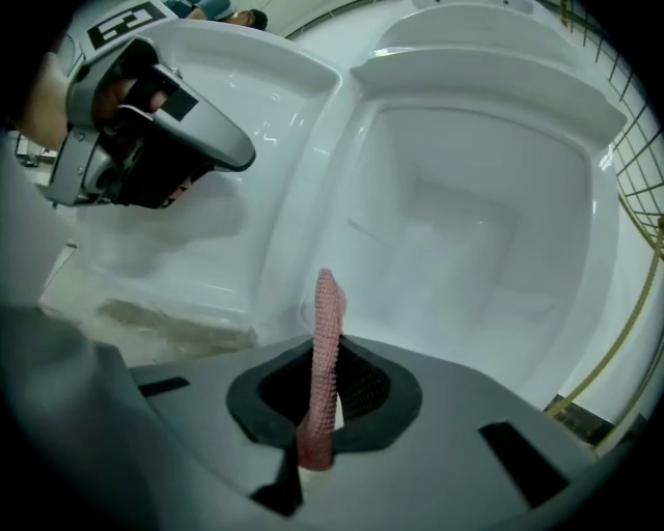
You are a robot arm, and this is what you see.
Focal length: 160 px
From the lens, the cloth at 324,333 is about 3.3in away.
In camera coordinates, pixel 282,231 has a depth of 6.5in.
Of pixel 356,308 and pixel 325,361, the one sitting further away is pixel 356,308.
